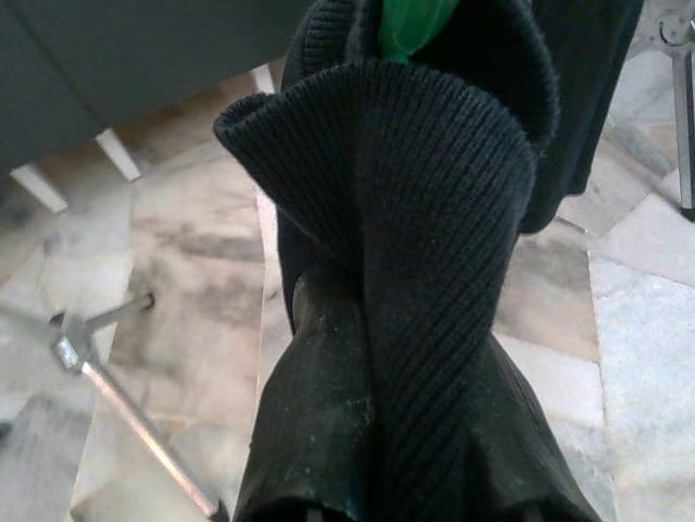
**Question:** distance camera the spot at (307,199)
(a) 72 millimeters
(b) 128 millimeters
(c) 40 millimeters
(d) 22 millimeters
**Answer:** a

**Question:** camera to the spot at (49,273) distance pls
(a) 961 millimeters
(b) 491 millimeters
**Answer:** a

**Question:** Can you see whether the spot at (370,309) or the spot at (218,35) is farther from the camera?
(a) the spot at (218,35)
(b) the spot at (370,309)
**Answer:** a

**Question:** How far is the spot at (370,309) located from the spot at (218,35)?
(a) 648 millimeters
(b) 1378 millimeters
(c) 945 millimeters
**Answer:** c

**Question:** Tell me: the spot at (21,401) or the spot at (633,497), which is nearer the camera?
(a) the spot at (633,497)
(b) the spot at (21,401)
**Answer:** a

